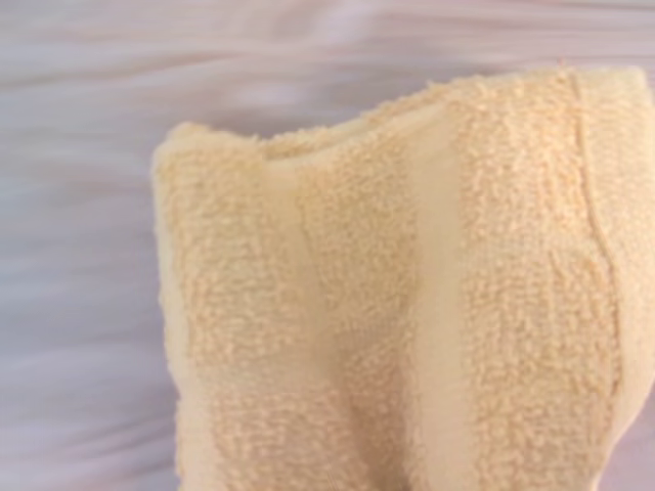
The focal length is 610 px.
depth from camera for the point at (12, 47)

13.2 cm, roughly.

